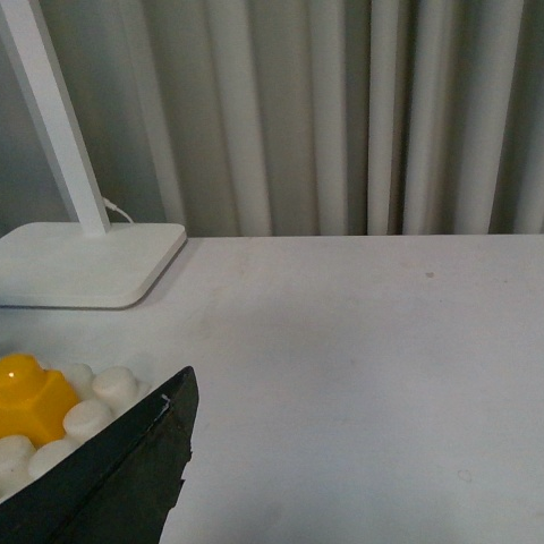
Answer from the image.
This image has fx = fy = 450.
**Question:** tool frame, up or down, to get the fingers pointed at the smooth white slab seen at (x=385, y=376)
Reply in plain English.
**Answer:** To aim directly at the smooth white slab seen at (x=385, y=376), the end effector must shift, in its own frame, down.

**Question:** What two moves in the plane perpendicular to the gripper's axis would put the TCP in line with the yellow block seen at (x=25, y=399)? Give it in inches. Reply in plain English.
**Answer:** The alignment correction needed for the yellow block seen at (x=25, y=399) in the end effector's frame is 7.3 in left and 4.6 in down.

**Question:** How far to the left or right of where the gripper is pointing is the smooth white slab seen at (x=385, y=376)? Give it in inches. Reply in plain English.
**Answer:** Relative to the jaws, the side-to-side position of the smooth white slab seen at (x=385, y=376) is 1.1 in right.

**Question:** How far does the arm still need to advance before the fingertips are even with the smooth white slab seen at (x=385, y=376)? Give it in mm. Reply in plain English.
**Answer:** Moving straight along its axis, the tool tip reaches the level of the smooth white slab seen at (x=385, y=376) after 180 mm.

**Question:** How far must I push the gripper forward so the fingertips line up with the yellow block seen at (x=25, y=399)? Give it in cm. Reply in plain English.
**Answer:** To be level with the yellow block seen at (x=25, y=399), the gripper must still advance 10.9 cm.

